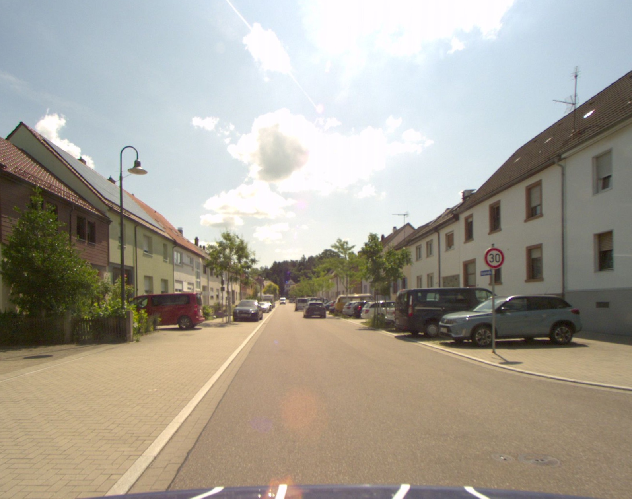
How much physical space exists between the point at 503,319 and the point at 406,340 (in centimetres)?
402

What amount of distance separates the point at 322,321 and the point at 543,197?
49.5 feet

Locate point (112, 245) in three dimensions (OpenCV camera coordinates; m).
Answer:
(-11.70, -0.17, 19.97)

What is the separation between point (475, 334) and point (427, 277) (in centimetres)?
2216

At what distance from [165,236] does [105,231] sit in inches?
343

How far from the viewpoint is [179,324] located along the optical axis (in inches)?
682

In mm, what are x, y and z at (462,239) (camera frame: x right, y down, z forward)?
(10057, -504, 26824)

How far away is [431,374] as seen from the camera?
316 inches

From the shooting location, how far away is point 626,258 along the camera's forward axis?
1408 centimetres

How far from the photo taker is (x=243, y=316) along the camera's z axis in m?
25.2

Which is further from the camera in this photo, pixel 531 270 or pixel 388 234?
pixel 388 234

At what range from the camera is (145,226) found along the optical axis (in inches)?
970

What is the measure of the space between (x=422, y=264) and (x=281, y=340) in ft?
74.3

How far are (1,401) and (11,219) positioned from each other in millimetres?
10303

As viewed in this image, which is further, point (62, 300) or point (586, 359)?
point (62, 300)

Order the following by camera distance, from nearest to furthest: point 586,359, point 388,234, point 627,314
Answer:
point 586,359, point 627,314, point 388,234

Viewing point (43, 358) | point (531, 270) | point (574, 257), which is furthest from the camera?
point (531, 270)

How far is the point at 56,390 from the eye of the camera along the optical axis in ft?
19.3

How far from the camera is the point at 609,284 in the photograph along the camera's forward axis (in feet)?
48.0

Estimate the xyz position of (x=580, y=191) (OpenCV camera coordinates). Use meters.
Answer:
(10.75, -2.18, 16.54)

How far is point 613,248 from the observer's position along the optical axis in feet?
48.9

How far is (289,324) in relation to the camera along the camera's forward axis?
23815 millimetres

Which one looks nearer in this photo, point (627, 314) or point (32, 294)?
point (32, 294)
